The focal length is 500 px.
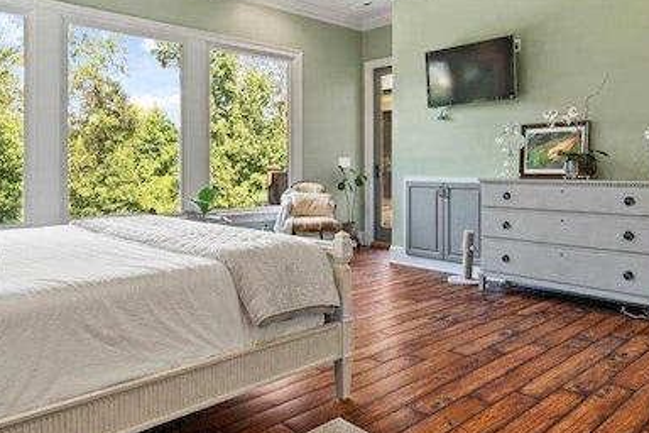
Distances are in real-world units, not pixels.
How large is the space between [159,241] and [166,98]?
2.94 m

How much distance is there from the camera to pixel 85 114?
4281mm

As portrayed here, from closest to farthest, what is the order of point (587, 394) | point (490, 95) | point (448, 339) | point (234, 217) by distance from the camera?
point (587, 394)
point (448, 339)
point (490, 95)
point (234, 217)

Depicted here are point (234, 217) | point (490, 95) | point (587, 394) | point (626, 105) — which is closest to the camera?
point (587, 394)

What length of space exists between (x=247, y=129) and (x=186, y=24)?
1.27 m

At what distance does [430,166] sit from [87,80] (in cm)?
333

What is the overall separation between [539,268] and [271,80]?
3435 millimetres

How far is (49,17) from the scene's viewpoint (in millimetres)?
3942

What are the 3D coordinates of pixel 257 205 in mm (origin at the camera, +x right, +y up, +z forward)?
(-741, 139, 5609)

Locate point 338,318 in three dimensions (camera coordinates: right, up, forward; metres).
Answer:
(0.06, -0.43, 2.25)

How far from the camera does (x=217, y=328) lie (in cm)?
182

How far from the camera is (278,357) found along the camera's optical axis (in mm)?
2049

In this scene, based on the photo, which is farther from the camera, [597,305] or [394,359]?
[597,305]

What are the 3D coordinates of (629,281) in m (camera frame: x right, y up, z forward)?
(2.02, -0.41, 3.44)

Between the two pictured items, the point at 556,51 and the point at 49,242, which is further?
the point at 556,51

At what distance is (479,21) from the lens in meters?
4.54

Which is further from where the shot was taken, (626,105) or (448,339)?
(626,105)

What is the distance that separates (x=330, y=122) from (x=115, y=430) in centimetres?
494

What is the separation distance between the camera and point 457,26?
4.71 meters

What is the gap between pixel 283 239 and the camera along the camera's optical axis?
7.04 feet

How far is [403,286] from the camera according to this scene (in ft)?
14.3

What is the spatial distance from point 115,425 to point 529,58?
4.09m

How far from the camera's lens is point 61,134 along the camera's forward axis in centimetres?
411
